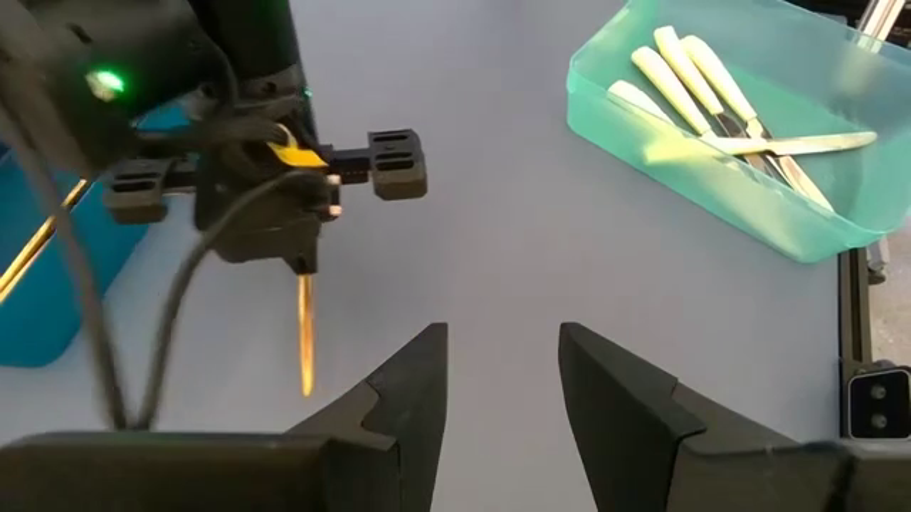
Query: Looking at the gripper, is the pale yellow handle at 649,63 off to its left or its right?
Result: right
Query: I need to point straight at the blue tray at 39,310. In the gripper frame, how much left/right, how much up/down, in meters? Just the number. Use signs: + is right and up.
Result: [-0.305, -0.086]
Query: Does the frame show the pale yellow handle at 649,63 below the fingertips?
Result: no
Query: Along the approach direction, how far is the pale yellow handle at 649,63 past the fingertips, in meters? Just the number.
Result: 0.389
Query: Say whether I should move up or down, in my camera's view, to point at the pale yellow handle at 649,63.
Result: up
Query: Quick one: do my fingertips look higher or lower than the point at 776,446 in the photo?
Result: higher
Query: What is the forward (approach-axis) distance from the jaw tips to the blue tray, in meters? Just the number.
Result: 0.190
